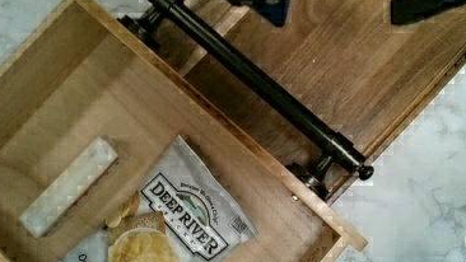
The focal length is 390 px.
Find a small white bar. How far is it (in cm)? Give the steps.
Location: (69, 185)
Edge pixels: (27, 229), (108, 145)
Size in pixels = sqrt((108 - 27)**2 + (229 - 145)**2) = 117 px
Physical size ~ 11.6 cm
Depth = focal length * physical size / size in pixels = 390 * 11.6 / 117 = 38.7 cm
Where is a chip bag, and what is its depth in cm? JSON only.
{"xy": [171, 227], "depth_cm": 38.8}
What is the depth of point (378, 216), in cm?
42.9
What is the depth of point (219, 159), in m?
0.430
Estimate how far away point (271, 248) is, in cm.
41.5
